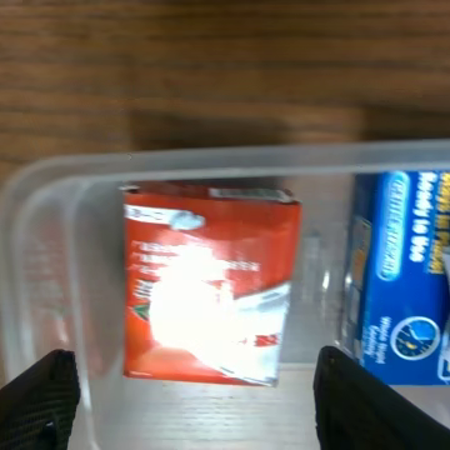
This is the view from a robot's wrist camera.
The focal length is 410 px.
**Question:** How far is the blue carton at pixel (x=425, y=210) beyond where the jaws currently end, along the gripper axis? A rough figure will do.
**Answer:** approx. 8 centimetres

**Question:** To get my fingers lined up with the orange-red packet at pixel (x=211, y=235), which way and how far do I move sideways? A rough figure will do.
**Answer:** 1 centimetre to the right

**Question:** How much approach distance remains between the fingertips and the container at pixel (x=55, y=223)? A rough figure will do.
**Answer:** approx. 11 centimetres

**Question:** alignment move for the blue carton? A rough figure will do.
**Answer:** 10 centimetres to the right, 1 centimetre up

